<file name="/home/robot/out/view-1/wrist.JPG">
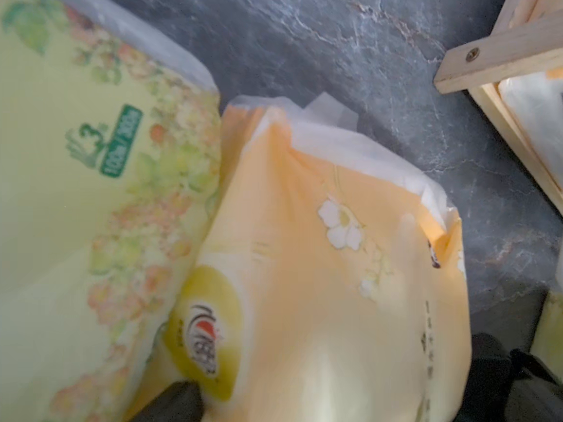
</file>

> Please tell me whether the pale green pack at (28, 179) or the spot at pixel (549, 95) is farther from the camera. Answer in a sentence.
The spot at pixel (549, 95) lies farther out.
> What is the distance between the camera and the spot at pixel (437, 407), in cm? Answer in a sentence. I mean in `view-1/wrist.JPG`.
I'd say 9.8 cm.
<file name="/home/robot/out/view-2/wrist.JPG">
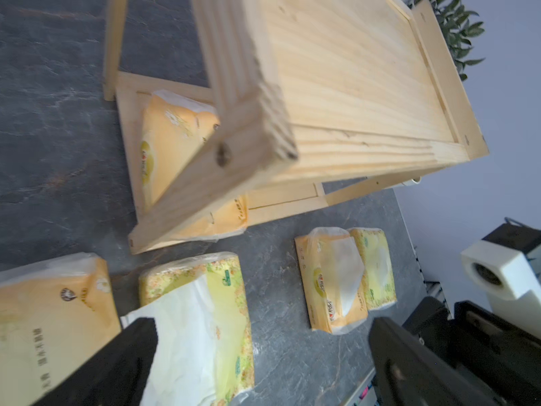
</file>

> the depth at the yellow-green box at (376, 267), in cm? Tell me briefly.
Around 40.6 cm.
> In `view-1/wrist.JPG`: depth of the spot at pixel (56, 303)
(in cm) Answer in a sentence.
The camera is 7.9 cm from the spot at pixel (56, 303).
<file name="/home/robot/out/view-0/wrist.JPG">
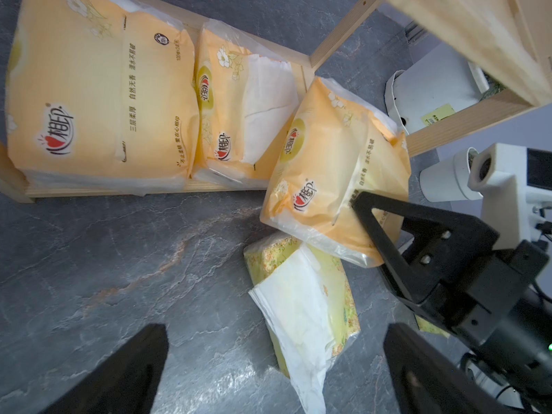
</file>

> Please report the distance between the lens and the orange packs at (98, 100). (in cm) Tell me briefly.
Depth: 14.3 cm.
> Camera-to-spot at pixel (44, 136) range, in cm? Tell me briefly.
Maybe 12.6 cm.
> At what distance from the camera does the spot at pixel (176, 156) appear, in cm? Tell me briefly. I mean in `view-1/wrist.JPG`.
8.3 cm or so.
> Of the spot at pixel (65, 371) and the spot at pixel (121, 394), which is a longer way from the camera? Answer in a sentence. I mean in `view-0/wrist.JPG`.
The spot at pixel (65, 371) is deeper.
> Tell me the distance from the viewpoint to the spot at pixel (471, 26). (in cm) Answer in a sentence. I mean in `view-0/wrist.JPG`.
I'd say 10.6 cm.
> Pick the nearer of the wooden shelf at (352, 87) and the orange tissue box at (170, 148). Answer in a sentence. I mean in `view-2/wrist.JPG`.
The wooden shelf sits closer.
